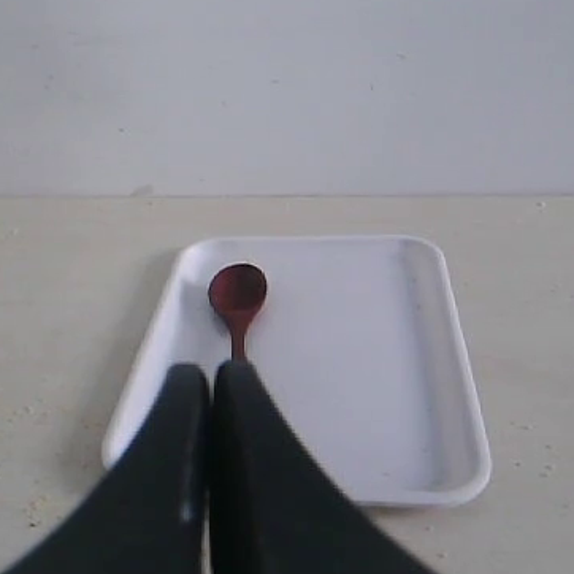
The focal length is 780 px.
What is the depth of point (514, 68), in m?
0.608
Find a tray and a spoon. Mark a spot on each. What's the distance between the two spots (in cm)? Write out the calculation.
Tray: at (379, 371), depth ≈ 46.7 cm
Spoon: at (237, 292), depth ≈ 53.7 cm
Difference in the image plane ≈ 9.2 cm
Depth difference = 53.7 - 46.7 = 7.0 cm
Distance = sqrt(difference in the image plane^2 + depth difference^2) = sqrt(9.2^2 + 7.0^2) = 11.6 cm
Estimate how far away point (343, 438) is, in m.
0.419
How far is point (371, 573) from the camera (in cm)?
6.7
